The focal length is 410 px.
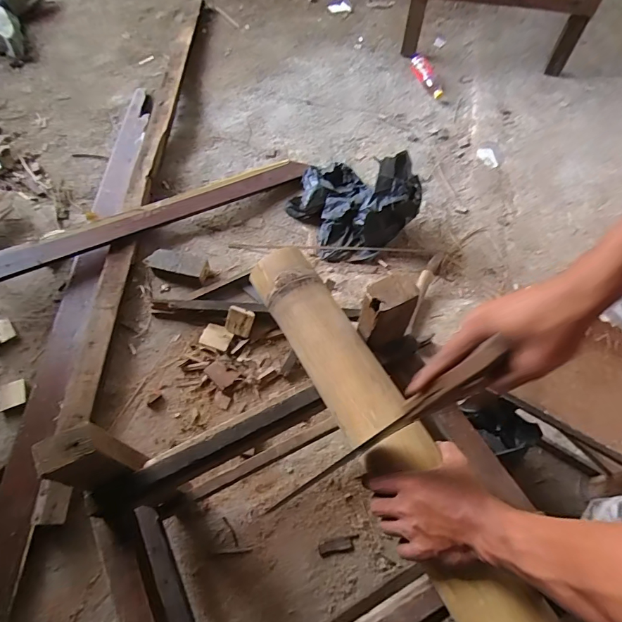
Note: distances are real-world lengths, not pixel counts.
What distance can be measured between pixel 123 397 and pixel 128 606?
0.48 metres

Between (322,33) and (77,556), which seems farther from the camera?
(322,33)

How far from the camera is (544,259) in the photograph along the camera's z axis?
111.7 centimetres

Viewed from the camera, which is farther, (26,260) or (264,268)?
(26,260)

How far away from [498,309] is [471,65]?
1641mm

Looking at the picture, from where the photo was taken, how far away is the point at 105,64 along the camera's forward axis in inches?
57.26

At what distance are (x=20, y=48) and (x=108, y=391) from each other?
1.30 m

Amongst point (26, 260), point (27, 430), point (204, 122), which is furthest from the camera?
point (204, 122)

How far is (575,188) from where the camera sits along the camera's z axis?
1276 mm

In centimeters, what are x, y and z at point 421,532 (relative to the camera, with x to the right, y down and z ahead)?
(11.0, 22.3, 40.6)

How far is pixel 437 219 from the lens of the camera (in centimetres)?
118.4

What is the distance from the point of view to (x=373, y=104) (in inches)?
58.10

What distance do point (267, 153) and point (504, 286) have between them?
2.630 ft

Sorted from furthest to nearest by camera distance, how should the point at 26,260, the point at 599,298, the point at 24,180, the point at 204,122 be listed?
1. the point at 204,122
2. the point at 24,180
3. the point at 26,260
4. the point at 599,298

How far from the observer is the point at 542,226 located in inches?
46.75

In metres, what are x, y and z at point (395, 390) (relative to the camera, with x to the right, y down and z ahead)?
(0.106, 0.100, 0.510)

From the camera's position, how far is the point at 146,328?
3.066 ft

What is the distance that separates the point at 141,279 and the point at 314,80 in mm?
1030

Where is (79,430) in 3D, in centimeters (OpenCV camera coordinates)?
(-23.7, 12.2, 40.3)

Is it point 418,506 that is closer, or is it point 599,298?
point 599,298

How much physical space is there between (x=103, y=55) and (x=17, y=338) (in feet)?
3.72

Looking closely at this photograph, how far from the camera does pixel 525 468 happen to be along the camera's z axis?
31.63 inches

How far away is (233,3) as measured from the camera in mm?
1727
